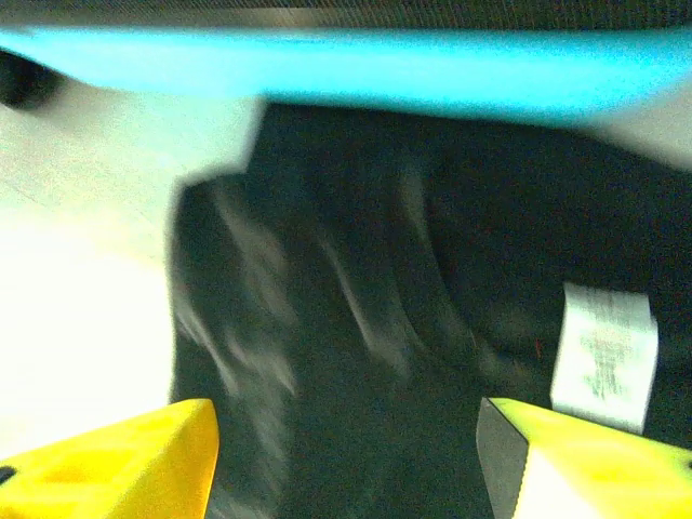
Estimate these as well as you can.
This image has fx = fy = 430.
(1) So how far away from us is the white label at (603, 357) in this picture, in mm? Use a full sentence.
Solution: Along the camera's viewing axis, the white label at (603, 357) is 174 mm out.
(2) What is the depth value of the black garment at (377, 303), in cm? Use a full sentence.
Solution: The black garment at (377, 303) is at a depth of 18.8 cm.
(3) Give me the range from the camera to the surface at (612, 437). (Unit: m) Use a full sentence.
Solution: The estimated depth of the surface at (612, 437) from the camera is 0.072 m.
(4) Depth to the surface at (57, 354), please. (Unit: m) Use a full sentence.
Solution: Looking through the camera, the surface at (57, 354) is about 0.281 m away.
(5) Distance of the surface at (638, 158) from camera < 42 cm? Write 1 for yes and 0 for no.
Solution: 1
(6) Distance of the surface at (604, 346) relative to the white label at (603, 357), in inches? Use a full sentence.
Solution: In the real scene, the white label at (603, 357) and the surface at (604, 346) are separated by 0.2 in, point to point.
